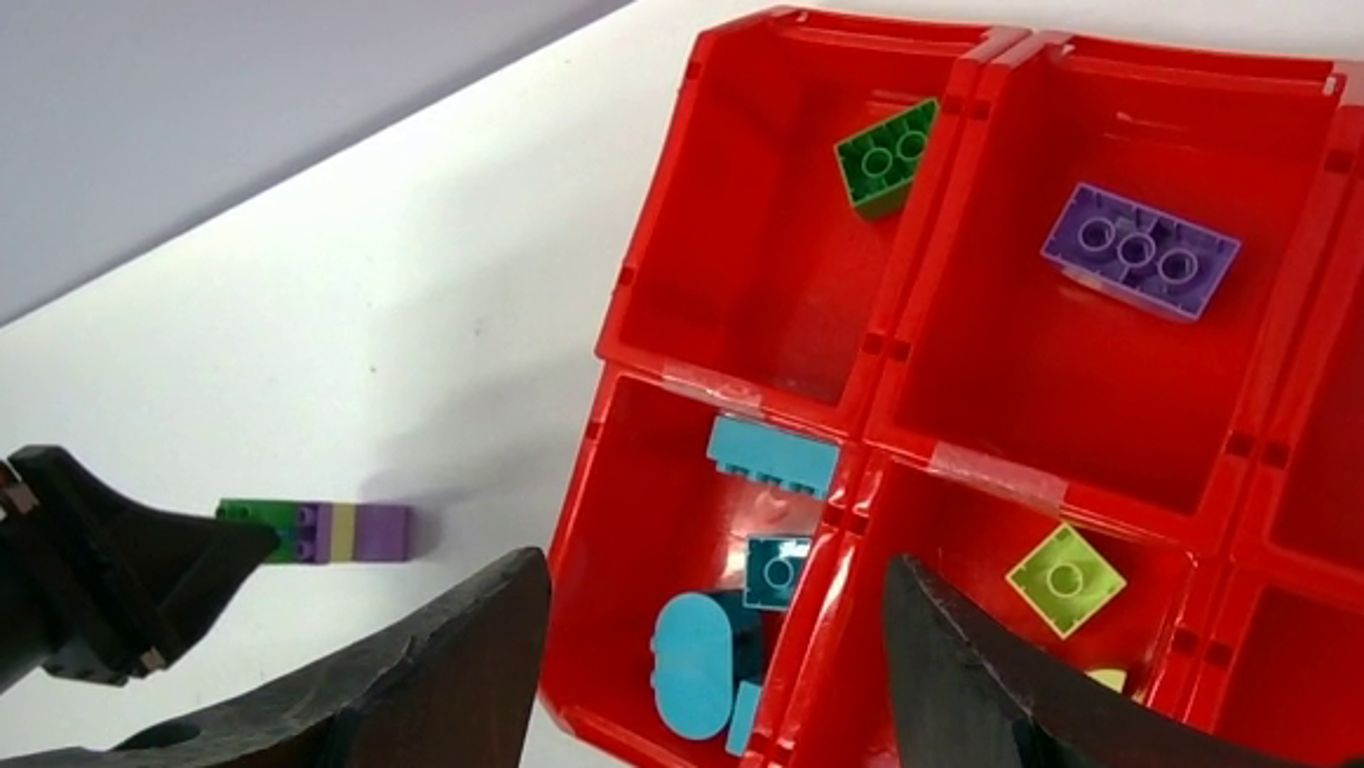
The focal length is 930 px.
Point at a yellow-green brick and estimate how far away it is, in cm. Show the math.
Pixel: (1064, 576)
Opposite edges: (1035, 548), (1094, 611)
Span in pixels = sqrt((1094 - 1035)**2 + (611 - 548)**2) = 86 px
Real span ~ 3.1 cm
Distance from the camera = focal length * real span / span in pixels = 930 * 3.1 / 86 = 33.5 cm
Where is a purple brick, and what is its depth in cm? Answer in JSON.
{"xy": [1139, 247], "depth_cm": 34.8}
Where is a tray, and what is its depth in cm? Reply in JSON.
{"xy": [670, 172], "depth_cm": 36.9}
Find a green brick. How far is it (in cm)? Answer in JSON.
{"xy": [883, 153], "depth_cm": 38.8}
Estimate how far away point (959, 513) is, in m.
0.381
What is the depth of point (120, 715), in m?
0.626
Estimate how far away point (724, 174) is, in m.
0.397
